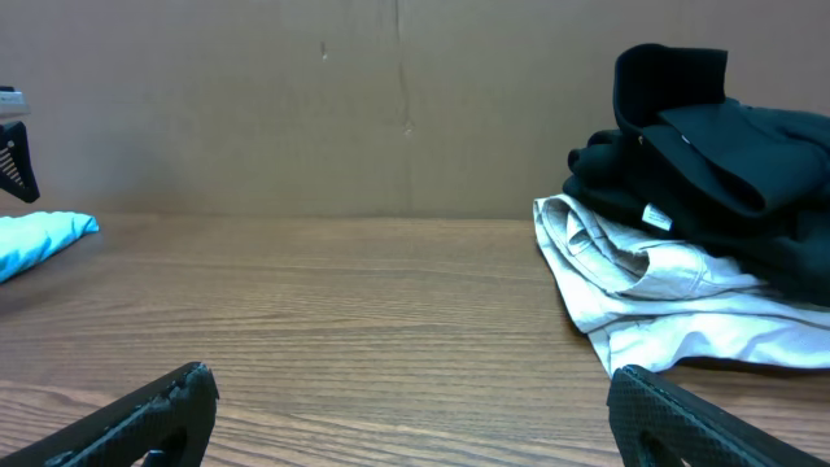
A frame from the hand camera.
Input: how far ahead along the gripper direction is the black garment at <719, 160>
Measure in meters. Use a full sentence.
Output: For the fingertips to be even with the black garment at <719, 160>, the arm must advance 0.230 meters.
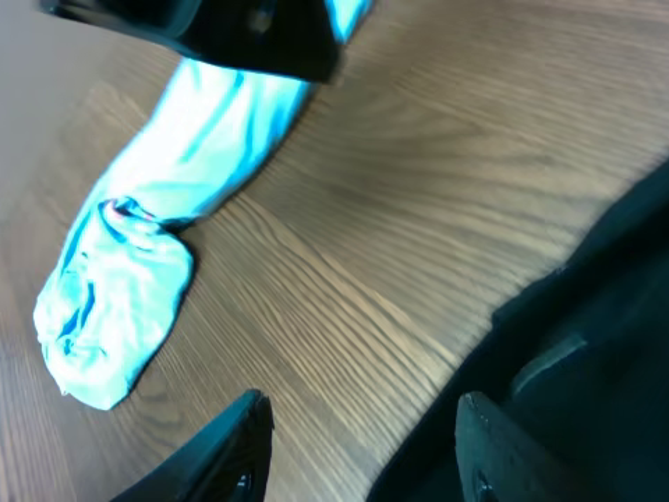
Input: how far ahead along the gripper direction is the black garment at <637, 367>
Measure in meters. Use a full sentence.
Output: For the fingertips to be even with the black garment at <637, 367>, the arm must advance 0.085 meters.
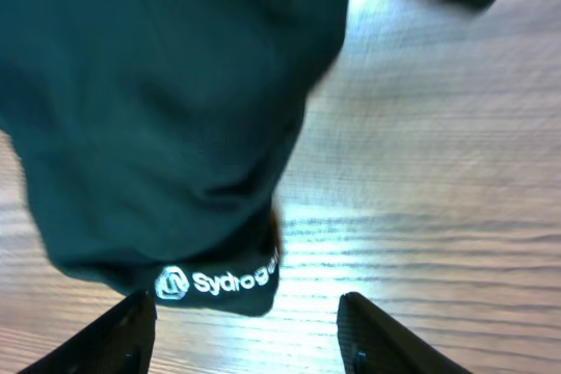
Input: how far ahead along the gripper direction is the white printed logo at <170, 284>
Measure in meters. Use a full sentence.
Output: For the fingertips to be even with the white printed logo at <170, 284>, the arm must advance 0.065 meters.
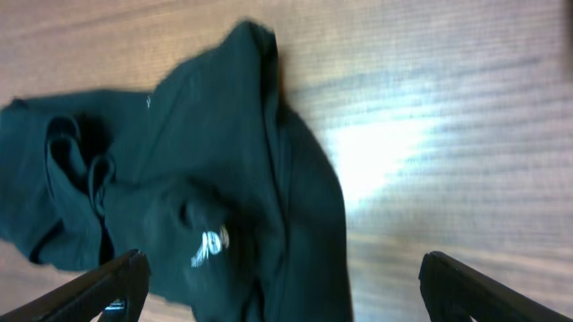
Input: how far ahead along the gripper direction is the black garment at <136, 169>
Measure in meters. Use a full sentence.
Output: For the fingertips to be even with the black garment at <136, 169>, the arm must advance 0.147 meters.
